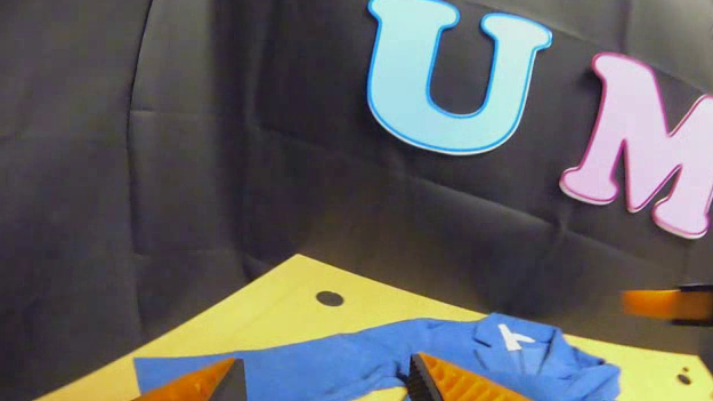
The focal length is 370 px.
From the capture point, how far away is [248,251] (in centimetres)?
76.4

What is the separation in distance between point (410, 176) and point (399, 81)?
0.601 feet

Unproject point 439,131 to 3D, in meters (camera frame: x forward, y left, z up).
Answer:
(0.576, -0.137, 0.126)

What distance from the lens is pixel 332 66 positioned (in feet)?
1.94

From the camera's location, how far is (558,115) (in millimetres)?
522

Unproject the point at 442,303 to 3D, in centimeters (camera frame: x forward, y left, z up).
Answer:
(67.1, -16.9, -22.5)

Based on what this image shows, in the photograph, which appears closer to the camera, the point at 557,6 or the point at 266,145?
the point at 557,6

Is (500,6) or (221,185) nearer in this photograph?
(500,6)

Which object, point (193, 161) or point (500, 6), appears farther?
point (193, 161)

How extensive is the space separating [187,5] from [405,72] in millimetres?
444

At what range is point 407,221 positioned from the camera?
2.136 feet

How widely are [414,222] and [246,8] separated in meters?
0.56

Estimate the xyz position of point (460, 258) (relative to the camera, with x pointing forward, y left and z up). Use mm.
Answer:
(644, -192, -120)

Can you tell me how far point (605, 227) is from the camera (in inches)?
21.93

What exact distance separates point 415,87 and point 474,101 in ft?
0.32

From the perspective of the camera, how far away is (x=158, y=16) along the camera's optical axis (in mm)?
529

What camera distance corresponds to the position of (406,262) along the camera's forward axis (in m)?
0.68

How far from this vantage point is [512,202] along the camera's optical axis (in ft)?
1.94

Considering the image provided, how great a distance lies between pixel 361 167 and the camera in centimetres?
64.3

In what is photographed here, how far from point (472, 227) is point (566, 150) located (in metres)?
0.23

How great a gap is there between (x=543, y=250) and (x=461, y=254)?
6.18 inches
